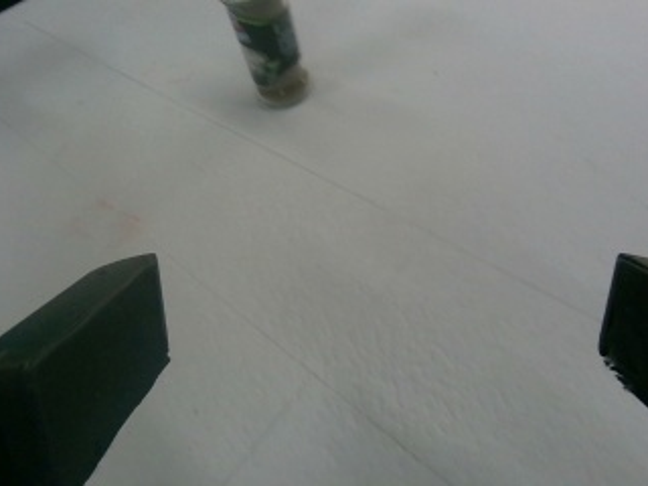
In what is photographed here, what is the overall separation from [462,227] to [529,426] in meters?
0.10

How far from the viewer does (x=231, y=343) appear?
216mm

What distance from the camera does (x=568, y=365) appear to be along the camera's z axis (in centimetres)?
18.0

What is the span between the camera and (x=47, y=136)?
345 millimetres

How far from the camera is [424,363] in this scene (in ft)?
0.63

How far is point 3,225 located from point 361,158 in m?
0.24

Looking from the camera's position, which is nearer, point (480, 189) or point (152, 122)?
point (480, 189)

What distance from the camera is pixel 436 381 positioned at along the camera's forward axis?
0.614ft

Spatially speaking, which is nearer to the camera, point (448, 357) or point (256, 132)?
point (448, 357)

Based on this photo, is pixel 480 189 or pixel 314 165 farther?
pixel 314 165

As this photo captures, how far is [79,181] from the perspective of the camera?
30.7 centimetres

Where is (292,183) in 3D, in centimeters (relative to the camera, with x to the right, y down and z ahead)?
(-1.9, -3.6, 26.8)

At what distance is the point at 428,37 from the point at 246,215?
19.7 centimetres

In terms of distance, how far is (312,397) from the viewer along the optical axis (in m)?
0.19

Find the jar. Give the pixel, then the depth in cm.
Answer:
(268, 49), 27.3 cm

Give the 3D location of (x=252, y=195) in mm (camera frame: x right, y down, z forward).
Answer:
(-43, -29, 269)

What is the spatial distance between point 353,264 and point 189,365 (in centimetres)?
9.4

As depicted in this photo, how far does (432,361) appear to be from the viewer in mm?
192
